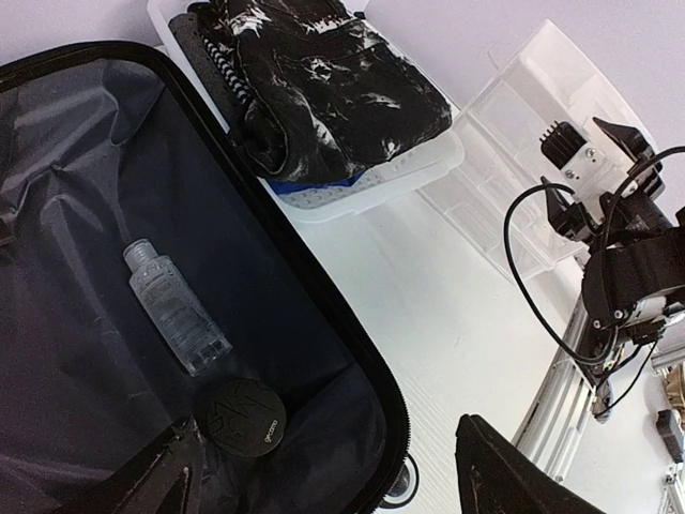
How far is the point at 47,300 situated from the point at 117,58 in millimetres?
214

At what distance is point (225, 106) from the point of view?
273 millimetres

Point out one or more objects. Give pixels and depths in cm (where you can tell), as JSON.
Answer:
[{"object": "open suitcase", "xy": [75, 193], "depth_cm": 27.0}, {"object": "white basket", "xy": [360, 181], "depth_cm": 30.3}, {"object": "clear bottle", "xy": [177, 318]}, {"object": "round black case", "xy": [246, 417], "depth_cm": 25.2}]

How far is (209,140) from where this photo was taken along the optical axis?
247mm

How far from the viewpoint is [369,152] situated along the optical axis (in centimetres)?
30.7

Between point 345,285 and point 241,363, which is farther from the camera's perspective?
point 345,285

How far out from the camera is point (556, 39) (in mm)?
366

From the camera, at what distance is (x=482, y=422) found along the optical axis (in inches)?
3.31

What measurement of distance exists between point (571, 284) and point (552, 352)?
16.3 cm

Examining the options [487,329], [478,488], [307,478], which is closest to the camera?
[478,488]

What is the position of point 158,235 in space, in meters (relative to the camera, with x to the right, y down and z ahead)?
(-0.150, -0.013, 0.294)

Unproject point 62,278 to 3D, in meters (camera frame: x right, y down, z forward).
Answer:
(-0.217, 0.023, 0.239)

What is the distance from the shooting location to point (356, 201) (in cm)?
28.9

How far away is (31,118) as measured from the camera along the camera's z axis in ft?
0.773

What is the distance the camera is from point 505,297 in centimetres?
46.6

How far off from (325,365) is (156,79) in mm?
268

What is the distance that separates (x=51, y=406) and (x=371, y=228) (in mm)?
364

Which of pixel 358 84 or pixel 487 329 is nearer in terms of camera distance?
pixel 358 84
